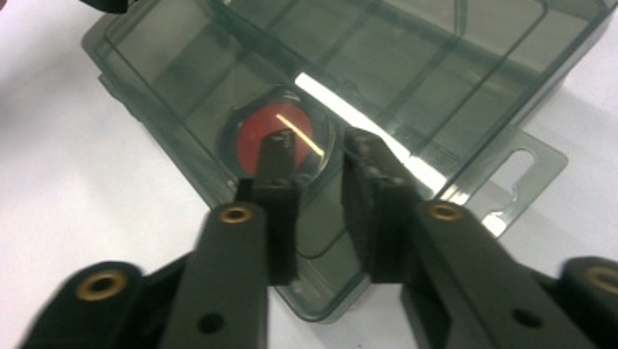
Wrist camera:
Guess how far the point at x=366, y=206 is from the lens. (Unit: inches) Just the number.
3.3
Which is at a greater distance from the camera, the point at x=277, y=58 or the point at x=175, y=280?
point at x=277, y=58
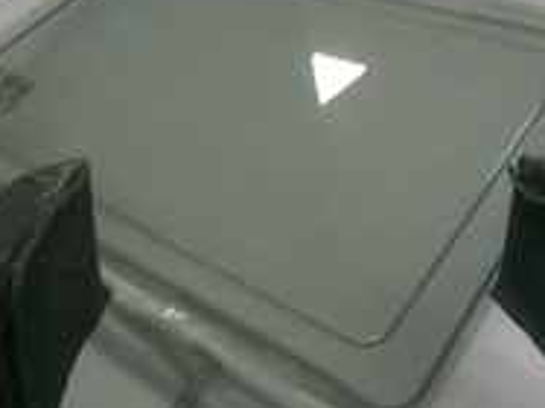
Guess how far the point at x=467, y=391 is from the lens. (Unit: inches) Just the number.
5.3
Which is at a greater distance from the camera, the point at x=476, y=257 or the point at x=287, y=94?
point at x=287, y=94
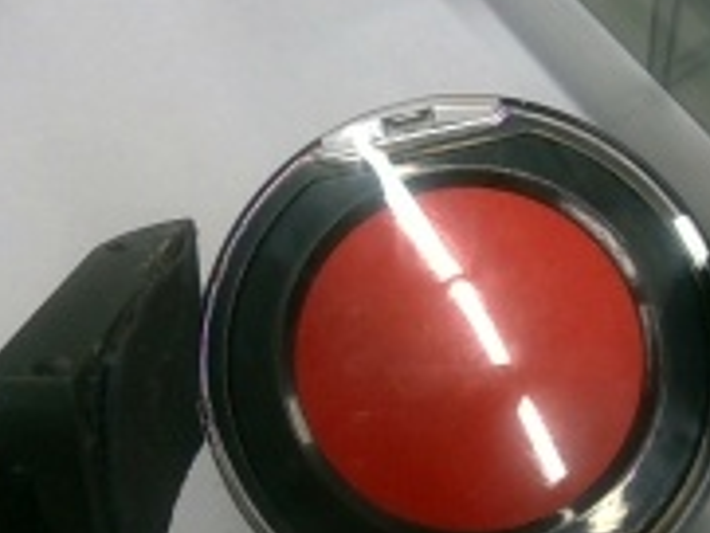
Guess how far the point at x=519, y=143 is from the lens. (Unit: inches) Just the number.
3.5
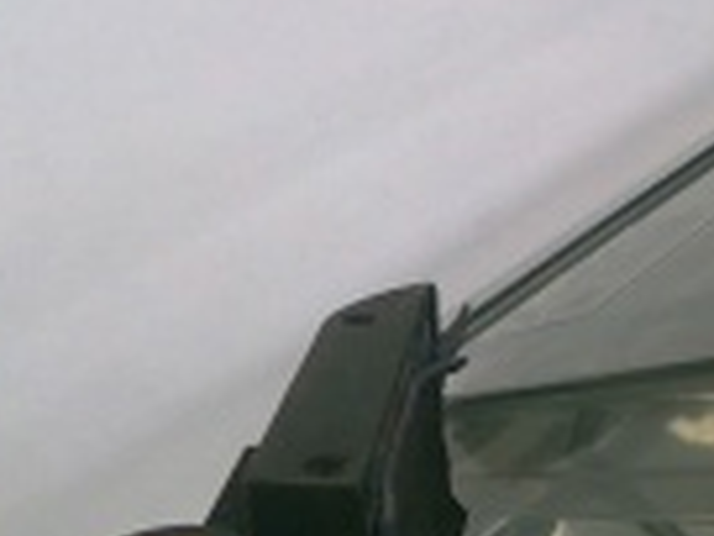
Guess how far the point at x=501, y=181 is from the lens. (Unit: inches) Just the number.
9.1
